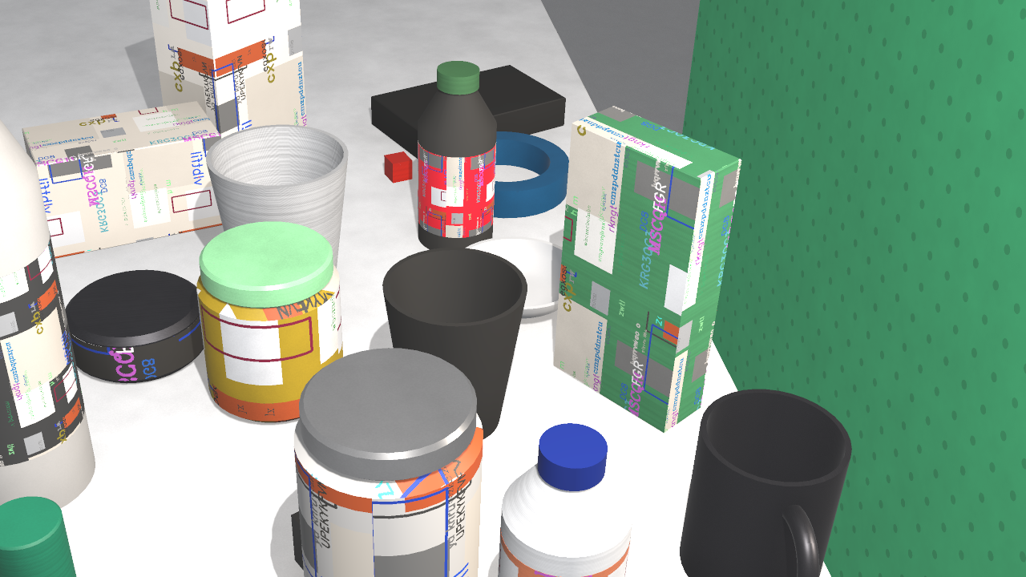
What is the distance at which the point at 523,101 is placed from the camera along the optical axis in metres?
1.044

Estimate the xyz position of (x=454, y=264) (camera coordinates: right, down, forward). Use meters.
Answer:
(-0.035, -0.014, 0.699)

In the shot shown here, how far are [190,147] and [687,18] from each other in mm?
3276

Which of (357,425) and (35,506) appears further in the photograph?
(35,506)

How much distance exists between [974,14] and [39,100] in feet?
2.769

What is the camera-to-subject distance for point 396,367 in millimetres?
516

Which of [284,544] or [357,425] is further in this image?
[284,544]

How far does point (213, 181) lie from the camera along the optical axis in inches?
29.25

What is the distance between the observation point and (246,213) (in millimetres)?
737

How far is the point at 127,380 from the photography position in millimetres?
722

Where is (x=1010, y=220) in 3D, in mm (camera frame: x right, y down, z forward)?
(424, -58, 996)

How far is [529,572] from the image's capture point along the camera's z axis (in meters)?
0.517

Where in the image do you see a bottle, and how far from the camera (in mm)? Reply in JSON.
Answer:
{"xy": [566, 511], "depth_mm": 505}

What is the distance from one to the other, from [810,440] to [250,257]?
12.87 inches

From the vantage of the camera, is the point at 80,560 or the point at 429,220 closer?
the point at 80,560

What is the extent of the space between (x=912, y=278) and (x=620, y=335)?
0.575 meters

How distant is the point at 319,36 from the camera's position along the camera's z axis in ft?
4.033

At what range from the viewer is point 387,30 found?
4.111ft

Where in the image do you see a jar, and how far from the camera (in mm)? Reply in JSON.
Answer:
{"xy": [268, 316], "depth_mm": 656}
